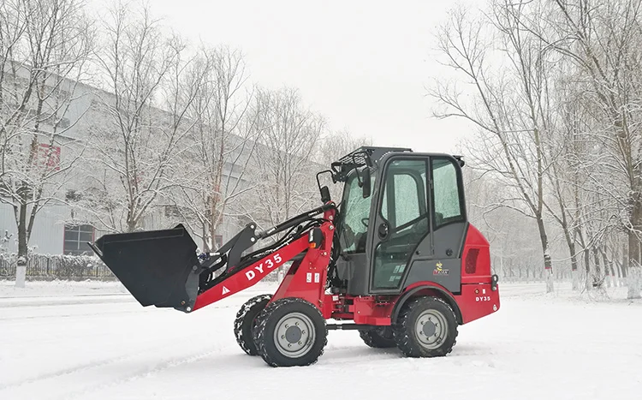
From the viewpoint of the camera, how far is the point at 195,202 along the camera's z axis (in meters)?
30.5

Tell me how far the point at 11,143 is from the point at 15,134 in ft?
5.04

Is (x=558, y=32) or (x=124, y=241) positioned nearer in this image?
(x=124, y=241)

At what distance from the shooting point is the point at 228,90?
3048 cm

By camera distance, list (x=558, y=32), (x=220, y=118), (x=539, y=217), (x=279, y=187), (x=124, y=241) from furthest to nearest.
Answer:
(x=279, y=187) > (x=220, y=118) > (x=539, y=217) > (x=558, y=32) > (x=124, y=241)

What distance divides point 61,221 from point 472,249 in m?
27.9

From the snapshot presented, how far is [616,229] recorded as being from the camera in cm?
1883

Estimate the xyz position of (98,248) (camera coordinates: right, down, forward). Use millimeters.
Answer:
(-2548, 557, 6496)

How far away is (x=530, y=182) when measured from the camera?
2630 cm

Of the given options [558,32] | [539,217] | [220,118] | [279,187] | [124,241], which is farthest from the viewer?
[279,187]

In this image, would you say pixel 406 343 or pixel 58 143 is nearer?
pixel 406 343

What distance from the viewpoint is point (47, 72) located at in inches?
928

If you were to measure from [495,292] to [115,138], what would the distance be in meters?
23.2

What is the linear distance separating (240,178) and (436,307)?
90.8ft

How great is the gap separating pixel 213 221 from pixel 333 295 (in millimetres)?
21602

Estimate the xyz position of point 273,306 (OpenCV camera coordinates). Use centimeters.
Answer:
(-58, 129, 692)

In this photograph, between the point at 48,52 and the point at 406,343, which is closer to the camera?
the point at 406,343

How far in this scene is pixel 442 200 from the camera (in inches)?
316

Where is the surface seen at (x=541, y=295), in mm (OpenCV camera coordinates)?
(9431, 4102, 24328)

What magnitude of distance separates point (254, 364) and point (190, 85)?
76.3 ft

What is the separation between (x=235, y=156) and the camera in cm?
3734

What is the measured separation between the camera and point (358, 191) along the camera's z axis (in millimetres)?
8133

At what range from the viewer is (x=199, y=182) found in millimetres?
27594
